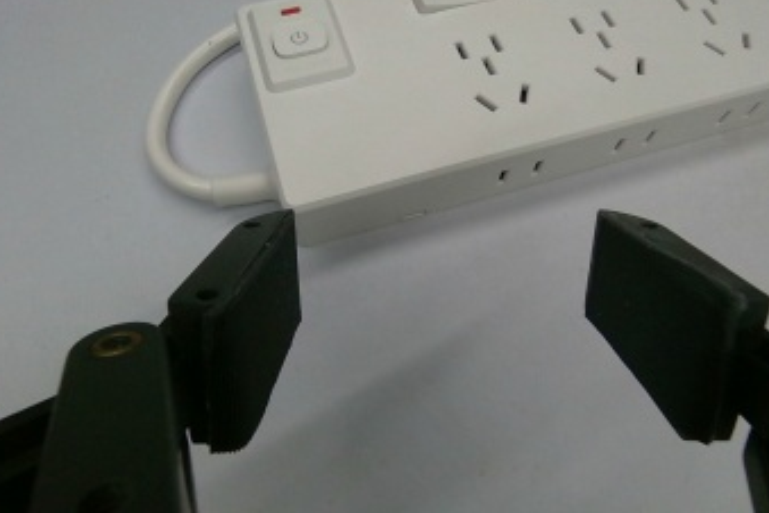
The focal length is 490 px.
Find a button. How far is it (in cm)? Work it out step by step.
Pixel: (300, 39)
Opposite edges: (272, 43), (326, 32)
Size in pixels = √((326 − 272)² + (43 − 32)²) = 55 px
Actual size ≈ 1.8 cm
Distance = focal length × actual size / size in pixels = 490 × 1.8 / 55 = 16.0 cm
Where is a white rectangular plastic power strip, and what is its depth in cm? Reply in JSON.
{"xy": [457, 82], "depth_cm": 16.2}
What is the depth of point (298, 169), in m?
0.147
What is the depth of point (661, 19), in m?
0.177
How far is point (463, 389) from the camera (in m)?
0.148
